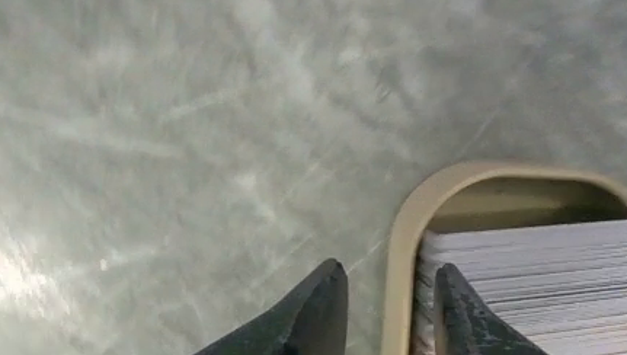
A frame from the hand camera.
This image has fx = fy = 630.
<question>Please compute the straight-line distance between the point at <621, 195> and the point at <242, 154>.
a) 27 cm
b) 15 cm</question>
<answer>b) 15 cm</answer>
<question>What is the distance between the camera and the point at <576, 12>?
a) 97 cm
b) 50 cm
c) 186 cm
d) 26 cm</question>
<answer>d) 26 cm</answer>
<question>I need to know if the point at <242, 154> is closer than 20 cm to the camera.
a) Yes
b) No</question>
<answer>b) No</answer>
